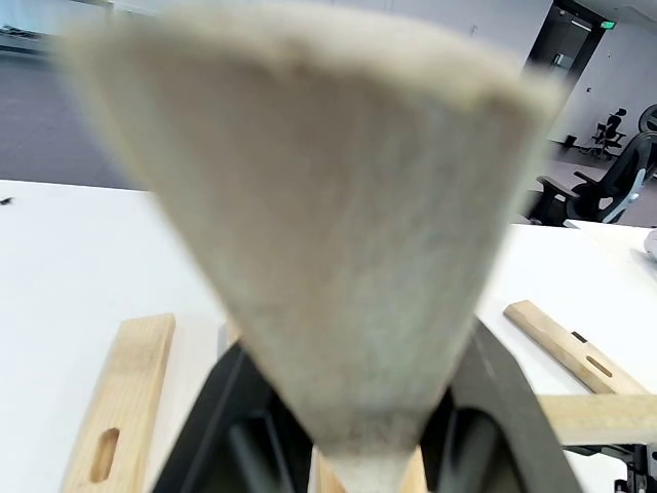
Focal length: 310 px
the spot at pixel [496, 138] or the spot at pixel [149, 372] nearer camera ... spot at pixel [496, 138]
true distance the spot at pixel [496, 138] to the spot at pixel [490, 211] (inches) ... 0.4
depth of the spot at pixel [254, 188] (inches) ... 1.7
